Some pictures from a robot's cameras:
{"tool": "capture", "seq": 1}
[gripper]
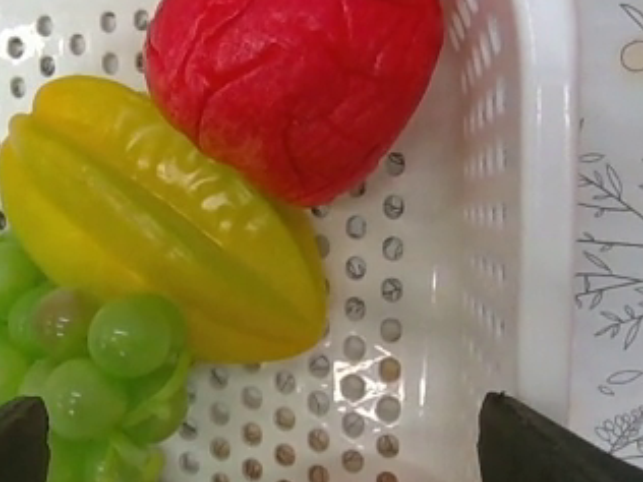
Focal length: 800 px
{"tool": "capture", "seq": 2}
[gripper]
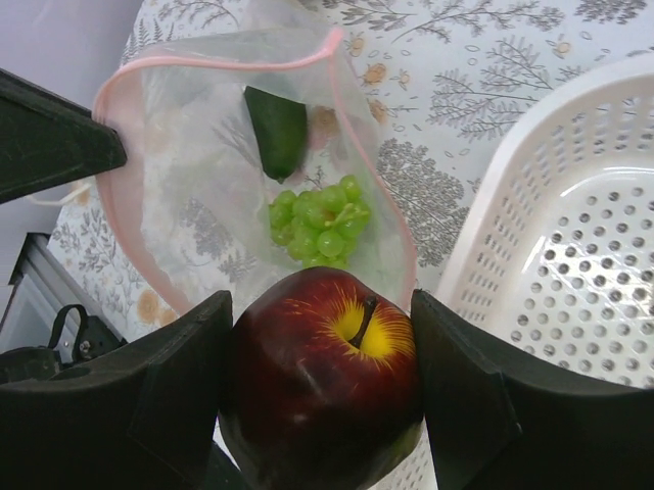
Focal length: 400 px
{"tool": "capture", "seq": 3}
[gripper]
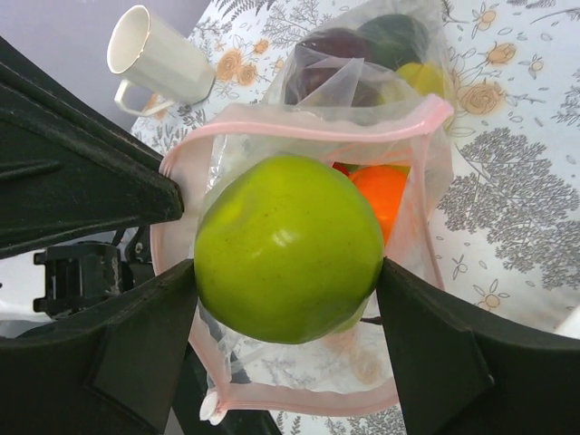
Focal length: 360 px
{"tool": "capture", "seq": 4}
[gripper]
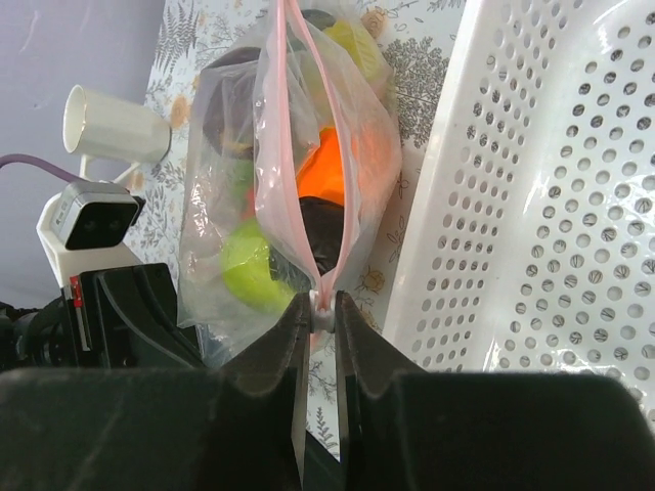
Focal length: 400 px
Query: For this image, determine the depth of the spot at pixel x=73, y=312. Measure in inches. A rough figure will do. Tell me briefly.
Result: I'd say 10 inches.
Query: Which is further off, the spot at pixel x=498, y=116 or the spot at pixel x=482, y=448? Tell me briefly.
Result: The spot at pixel x=498, y=116 is the more distant one.
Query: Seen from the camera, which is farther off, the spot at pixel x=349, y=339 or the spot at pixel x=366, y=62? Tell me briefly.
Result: the spot at pixel x=366, y=62
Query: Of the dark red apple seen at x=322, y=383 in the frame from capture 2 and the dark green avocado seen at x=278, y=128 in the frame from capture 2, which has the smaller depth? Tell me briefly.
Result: That's the dark red apple.
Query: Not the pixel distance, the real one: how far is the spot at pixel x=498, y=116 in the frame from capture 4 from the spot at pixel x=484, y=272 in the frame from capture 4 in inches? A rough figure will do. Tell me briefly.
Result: approx 4 inches
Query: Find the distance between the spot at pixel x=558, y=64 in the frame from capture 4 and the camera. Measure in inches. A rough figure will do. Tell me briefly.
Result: Its depth is about 9 inches.
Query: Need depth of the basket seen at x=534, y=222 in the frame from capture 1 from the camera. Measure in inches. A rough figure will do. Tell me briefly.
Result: About 6 inches from the camera.
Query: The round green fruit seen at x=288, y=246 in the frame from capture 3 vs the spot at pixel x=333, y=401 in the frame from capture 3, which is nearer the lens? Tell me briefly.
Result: Looks like the round green fruit seen at x=288, y=246 in the frame from capture 3.
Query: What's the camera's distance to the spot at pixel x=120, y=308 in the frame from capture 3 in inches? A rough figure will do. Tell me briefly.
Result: That's 4 inches.
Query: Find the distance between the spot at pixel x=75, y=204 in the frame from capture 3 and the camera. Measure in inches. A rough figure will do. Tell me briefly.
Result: Roughly 4 inches.
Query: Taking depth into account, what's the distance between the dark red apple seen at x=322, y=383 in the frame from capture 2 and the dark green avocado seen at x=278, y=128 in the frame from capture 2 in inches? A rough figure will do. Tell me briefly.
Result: They're about 11 inches apart.
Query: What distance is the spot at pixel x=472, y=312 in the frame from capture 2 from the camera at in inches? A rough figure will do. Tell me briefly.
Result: The spot at pixel x=472, y=312 in the frame from capture 2 sits about 10 inches away.
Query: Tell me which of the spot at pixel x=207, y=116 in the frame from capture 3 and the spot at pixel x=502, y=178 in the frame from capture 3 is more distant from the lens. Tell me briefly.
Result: The spot at pixel x=207, y=116 in the frame from capture 3, I'd say.
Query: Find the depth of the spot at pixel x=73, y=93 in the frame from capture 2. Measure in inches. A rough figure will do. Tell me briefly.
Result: 23 inches from the camera.
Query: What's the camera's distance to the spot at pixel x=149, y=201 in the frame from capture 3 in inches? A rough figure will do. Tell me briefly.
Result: Looks like 4 inches.
